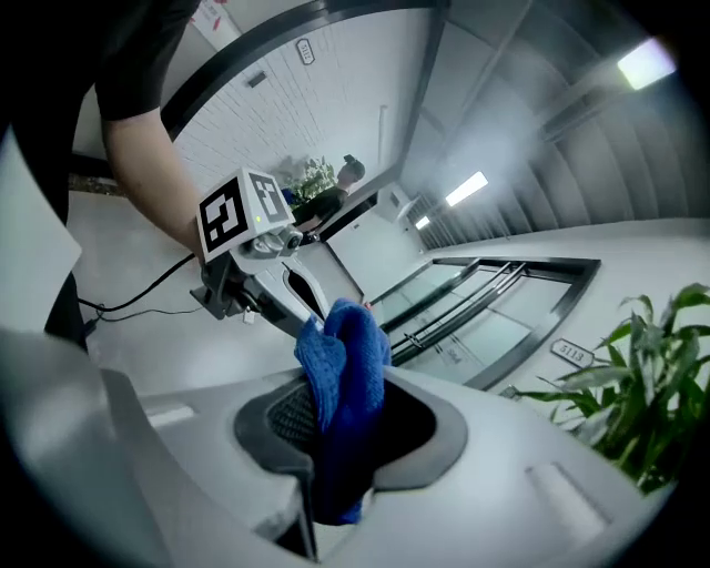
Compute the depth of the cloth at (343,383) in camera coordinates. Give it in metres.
~0.08 m
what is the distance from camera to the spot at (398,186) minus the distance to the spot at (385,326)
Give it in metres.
~1.74 m
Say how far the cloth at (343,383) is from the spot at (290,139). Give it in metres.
~2.44 m
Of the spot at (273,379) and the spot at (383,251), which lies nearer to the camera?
The spot at (273,379)
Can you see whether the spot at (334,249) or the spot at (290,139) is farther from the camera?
The spot at (334,249)
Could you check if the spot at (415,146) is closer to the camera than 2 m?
Nope
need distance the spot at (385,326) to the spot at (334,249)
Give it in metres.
~4.25 m
